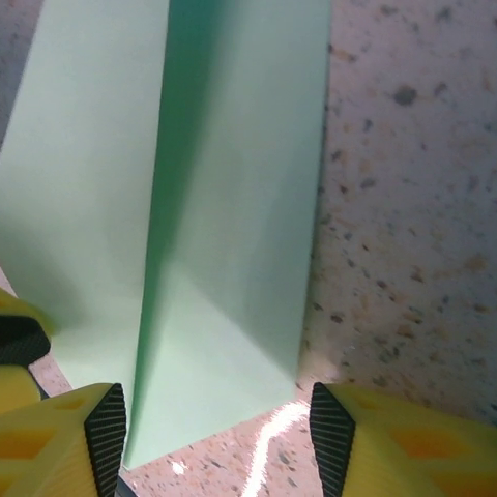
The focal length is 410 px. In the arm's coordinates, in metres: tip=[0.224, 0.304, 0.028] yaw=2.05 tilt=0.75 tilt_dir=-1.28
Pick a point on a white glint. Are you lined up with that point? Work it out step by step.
White glint: at (296, 411)
Where the gripper would land if lowered straight down: (271, 363)
Error right in the picture ≈ 0.008 m
Error up in the picture ≈ -0.012 m
Picture right, in the arm's axes = (cos(yaw), sin(yaw)) = (cos(2.05), sin(2.05)) = (-0.461, 0.887)
Picture up, in the arm's axes = (-sin(yaw), cos(yaw)) = (-0.887, -0.461)
Move = error right * picture right + error up * picture up = 0.008 * (-0.461, 0.887) + (-0.012) * (-0.887, -0.461) = (0.007, 0.013) m
Goal = tip + move = (0.224, 0.304) + (0.007, 0.013) = (0.231, 0.317) m
Distance to move = sqrt(0.007^2 + 0.013^2) = 0.015 m
Lined up (within 0.02 m)? 0.015 < 0.02, so yes
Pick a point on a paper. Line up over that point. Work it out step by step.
Paper: at (245, 67)
Where the gripper would land if lowered straight down: (271, 363)
Error right in the picture ≈ -0.009 m
Error up in the picture ≈ 0.072 m
Picture right, in the arm's axes = (cos(yaw), sin(yaw)) = (cos(2.05), sin(2.05)) = (-0.461, 0.887)
Picture up, in the arm's axes = (-sin(yaw), cos(yaw)) = (-0.887, -0.461)
Move = error right * picture right + error up * picture up = -0.009 * (-0.461, 0.887) + 0.072 * (-0.887, -0.461) = (-0.060, -0.041) m
Goal = tip + move = (0.224, 0.304) + (-0.060, -0.041) = (0.164, 0.263) m
Distance to move = sqrt((-0.060)^2 + (-0.041)^2) = 0.073 m
Lined up before moving (within 0.02 m)? 0.073 >= 0.02, so no
